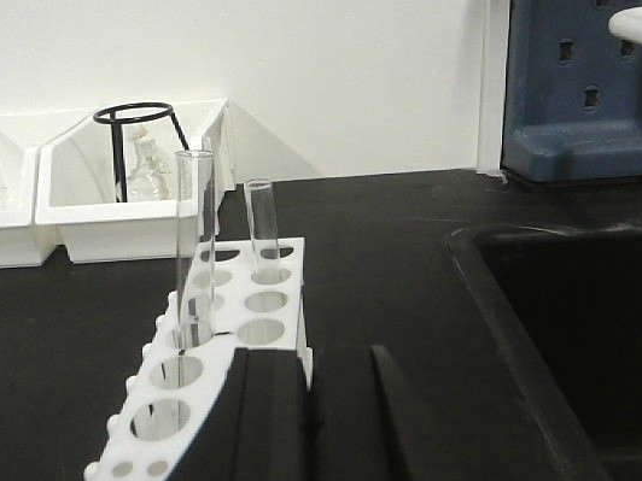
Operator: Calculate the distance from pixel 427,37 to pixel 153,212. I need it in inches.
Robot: 15.2 inches
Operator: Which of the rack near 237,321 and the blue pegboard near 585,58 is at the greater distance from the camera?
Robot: the blue pegboard
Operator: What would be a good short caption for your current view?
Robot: Glass test tubes on a lab bench
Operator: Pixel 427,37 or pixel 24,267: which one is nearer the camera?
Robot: pixel 24,267
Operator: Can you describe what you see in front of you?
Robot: I see a black lab bench with a white rack holding two clear glass tubes, white trays behind it, a black sink on the right and a blue board with holes at the back.
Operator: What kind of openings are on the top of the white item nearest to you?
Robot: Round holes of different sizes
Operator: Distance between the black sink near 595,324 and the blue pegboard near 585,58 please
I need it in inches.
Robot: 11.9 inches
